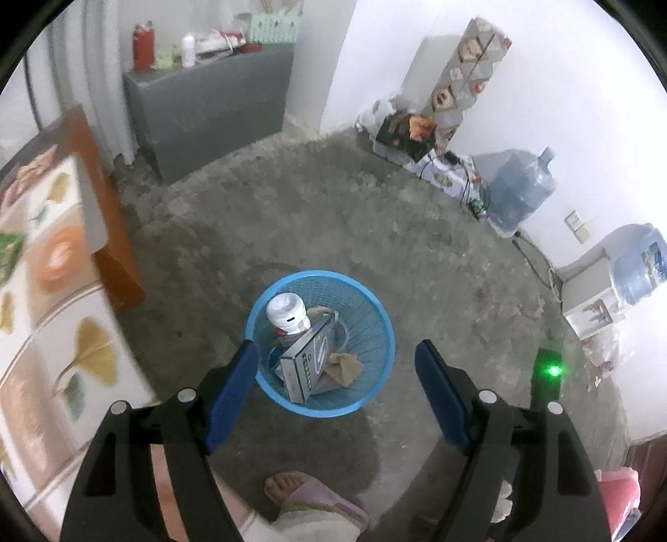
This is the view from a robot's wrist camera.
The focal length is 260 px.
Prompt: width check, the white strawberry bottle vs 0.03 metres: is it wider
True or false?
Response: True

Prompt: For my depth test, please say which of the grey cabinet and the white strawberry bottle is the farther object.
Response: grey cabinet

